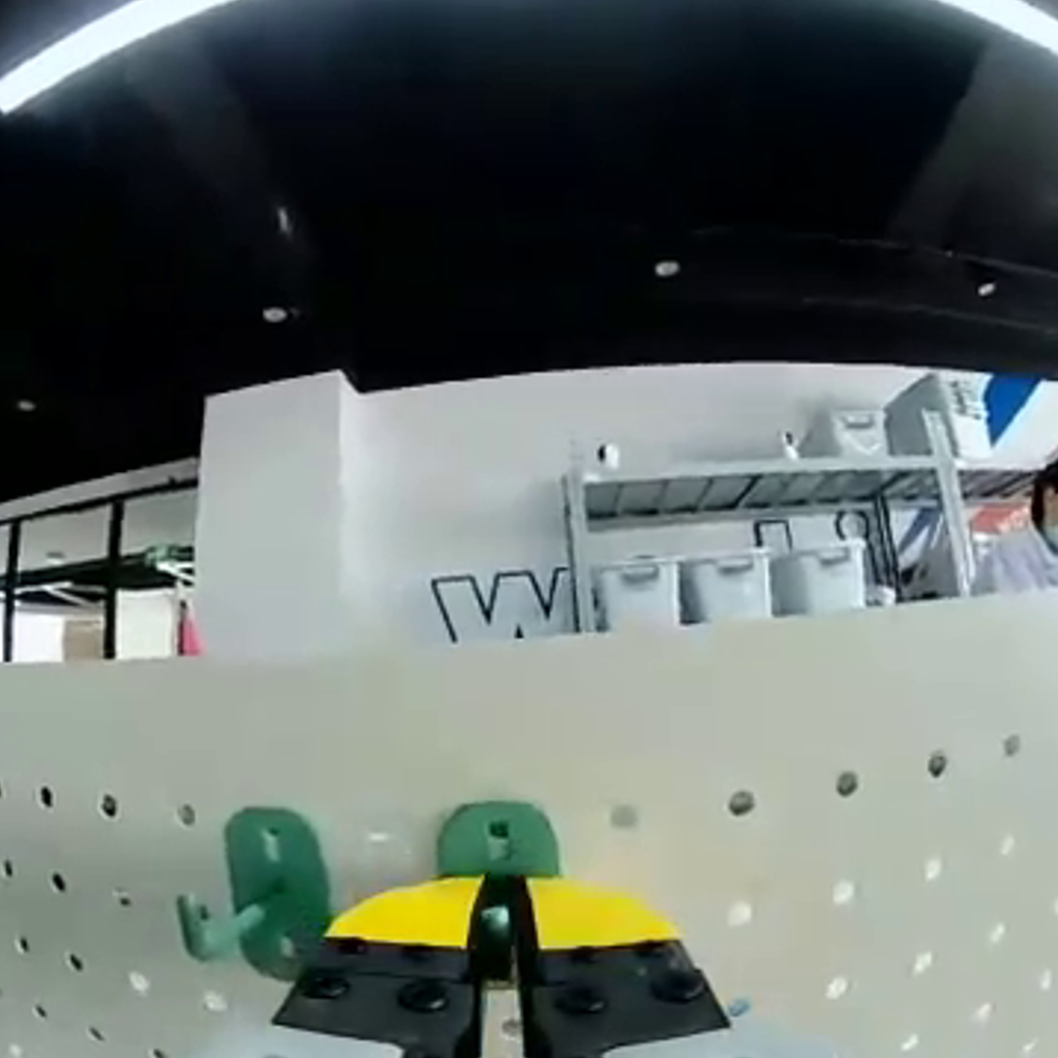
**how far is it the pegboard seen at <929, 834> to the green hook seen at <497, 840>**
10.1 cm

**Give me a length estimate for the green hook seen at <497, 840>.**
I make the green hook seen at <497, 840> about 2.4 cm.

